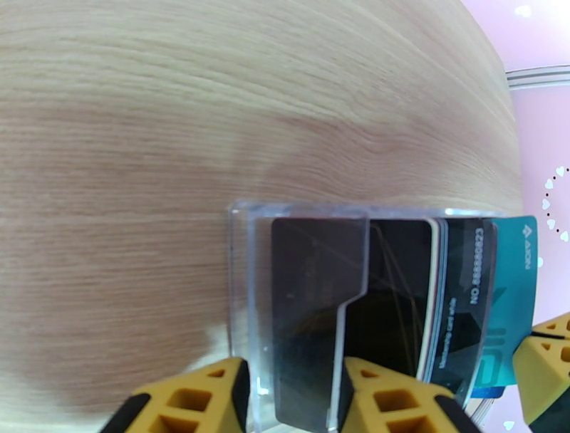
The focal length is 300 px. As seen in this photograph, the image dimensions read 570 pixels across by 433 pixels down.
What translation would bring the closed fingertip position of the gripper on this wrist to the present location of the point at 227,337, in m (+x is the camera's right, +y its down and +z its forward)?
(-0.024, -0.006, 0.013)

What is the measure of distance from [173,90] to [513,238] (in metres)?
0.148

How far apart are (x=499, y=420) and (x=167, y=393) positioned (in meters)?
0.871

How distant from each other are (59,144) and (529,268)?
18.5cm

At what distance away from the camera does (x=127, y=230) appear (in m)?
0.083

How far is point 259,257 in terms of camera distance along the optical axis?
108 millimetres

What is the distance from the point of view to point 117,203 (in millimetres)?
80

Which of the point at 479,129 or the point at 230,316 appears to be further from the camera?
the point at 479,129

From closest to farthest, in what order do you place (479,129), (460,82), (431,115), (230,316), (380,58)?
(230,316) < (380,58) < (431,115) < (460,82) < (479,129)

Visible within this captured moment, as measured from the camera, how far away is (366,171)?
0.144m

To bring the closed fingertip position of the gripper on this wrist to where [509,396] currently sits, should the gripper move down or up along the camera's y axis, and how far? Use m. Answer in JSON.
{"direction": "down", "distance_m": 0.396}

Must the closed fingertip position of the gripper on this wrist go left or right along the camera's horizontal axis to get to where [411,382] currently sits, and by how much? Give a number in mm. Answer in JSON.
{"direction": "right", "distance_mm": 32}

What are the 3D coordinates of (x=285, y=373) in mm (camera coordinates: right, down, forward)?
(-1, 54, 97)

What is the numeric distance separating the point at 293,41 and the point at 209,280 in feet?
0.350

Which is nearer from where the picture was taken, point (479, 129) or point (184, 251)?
point (184, 251)

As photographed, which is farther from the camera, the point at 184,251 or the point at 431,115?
the point at 431,115

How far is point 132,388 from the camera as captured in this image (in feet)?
0.266

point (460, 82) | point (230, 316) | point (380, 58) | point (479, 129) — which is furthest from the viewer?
point (479, 129)

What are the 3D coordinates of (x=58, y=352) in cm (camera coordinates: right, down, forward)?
(-7.4, 4.2, 6.6)

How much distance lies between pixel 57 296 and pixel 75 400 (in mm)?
39

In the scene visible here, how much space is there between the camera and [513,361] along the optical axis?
9.5 cm

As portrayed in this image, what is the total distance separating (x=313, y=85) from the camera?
4.84 inches

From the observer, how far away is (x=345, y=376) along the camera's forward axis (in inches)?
3.17

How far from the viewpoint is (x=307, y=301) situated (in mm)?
91

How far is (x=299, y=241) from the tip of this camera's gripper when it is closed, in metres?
0.043

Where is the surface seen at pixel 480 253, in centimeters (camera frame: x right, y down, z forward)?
(6.8, 1.1, 8.8)
